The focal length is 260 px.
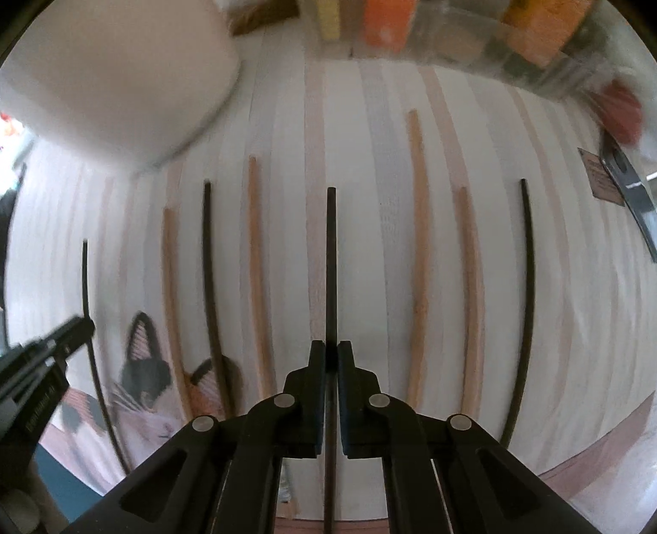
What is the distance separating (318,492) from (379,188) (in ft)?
0.61

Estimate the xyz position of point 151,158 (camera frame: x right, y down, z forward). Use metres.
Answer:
(-0.129, -0.081, 0.149)

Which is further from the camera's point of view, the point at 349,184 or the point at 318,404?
the point at 349,184

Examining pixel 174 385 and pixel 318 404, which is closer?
pixel 318 404

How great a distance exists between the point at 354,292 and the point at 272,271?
0.145 ft

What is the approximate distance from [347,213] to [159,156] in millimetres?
142

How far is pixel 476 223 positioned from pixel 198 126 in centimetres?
19.3

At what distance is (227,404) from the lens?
129 mm

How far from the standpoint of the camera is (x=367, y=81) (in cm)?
14.8

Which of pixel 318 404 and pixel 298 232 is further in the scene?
pixel 298 232

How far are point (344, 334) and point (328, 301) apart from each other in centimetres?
1.9

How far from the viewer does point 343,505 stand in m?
0.12

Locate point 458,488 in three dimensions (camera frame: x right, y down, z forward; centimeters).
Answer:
(2.9, 4.9, 3.7)

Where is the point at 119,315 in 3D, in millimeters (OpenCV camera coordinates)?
(-149, 32, 140)

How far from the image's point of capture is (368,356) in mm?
129

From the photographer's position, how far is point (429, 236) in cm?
13.5

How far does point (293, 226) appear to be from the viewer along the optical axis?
0.457 ft

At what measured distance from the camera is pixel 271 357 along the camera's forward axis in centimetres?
13.2

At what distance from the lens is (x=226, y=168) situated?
14.5 centimetres

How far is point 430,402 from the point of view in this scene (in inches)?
4.87

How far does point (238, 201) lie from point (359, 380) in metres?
0.12
